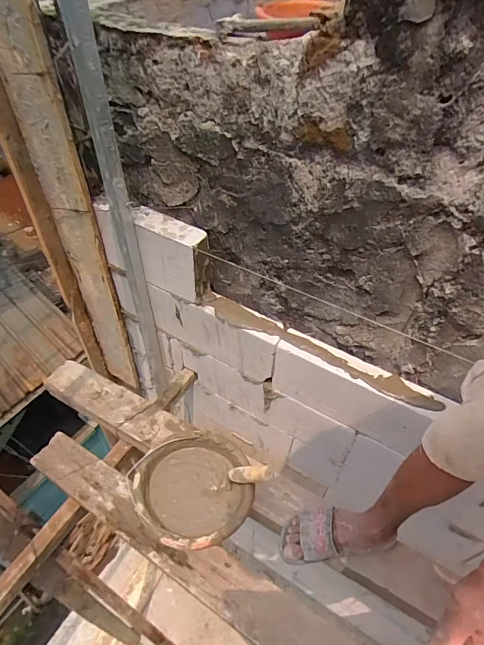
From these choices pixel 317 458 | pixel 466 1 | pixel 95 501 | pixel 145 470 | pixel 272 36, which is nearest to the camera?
pixel 466 1

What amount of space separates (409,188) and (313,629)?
0.917 metres

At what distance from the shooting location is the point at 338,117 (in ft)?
2.335

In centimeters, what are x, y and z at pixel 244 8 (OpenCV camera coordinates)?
(0.8, -113.4, 144.7)

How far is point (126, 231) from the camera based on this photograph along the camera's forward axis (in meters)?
1.014

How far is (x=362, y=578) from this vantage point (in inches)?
36.31

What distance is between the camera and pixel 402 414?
3.132 ft

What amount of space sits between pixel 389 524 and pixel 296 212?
701 mm

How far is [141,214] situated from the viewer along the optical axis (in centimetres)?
104.3

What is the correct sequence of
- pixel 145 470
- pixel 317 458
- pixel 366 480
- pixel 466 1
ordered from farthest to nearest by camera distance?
pixel 317 458 → pixel 366 480 → pixel 145 470 → pixel 466 1

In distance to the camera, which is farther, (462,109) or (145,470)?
(145,470)

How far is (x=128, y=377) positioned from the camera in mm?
1698

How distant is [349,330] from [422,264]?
28.8 centimetres

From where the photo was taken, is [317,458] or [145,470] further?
[317,458]

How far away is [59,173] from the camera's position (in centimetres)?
102.1

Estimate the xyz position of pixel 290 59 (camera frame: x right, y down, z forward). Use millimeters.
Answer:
(86, -466, 711)

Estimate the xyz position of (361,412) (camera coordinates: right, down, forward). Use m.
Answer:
(0.311, 0.235, 1.043)

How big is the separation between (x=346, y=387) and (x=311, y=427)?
0.932ft

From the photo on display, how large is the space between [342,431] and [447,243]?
24.38 inches

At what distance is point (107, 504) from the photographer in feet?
3.366

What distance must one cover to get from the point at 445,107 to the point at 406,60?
0.301 feet

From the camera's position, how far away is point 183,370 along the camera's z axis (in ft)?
4.668

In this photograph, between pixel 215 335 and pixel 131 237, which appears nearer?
pixel 131 237
